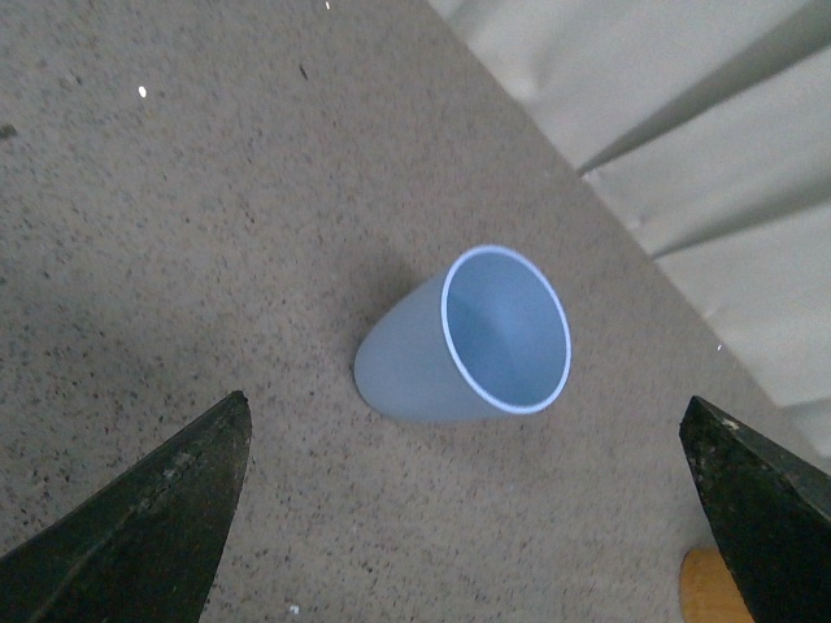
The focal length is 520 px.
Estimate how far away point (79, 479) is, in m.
0.21
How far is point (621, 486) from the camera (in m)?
0.41
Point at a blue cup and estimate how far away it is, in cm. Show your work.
Location: (474, 344)
Edges: (363, 343), (566, 324)
Size in the image = √((566 - 363)² + (343 - 324)²) = 204 px
Real size ≈ 10.6 cm
Distance from the camera = focal length × real size / size in the image = 520 × 10.6 / 204 = 27.0 cm
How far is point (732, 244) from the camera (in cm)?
49.5
